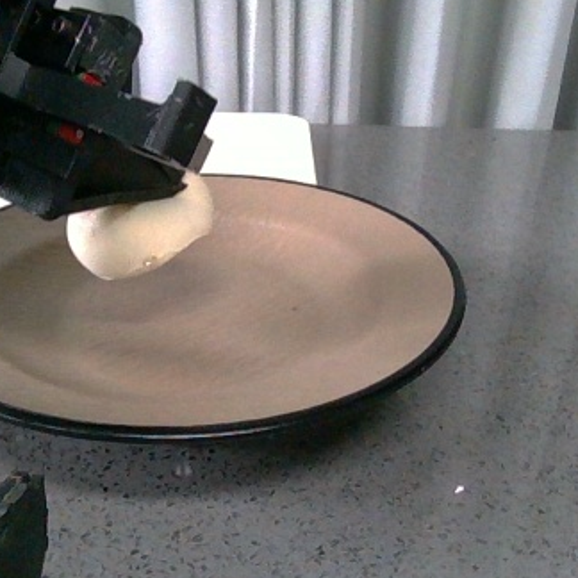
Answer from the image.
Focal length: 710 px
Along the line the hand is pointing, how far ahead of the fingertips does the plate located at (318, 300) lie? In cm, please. about 20.5 cm
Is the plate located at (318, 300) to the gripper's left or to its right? right
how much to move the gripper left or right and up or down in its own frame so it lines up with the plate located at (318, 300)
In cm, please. right by 1.7 cm / down by 7.5 cm
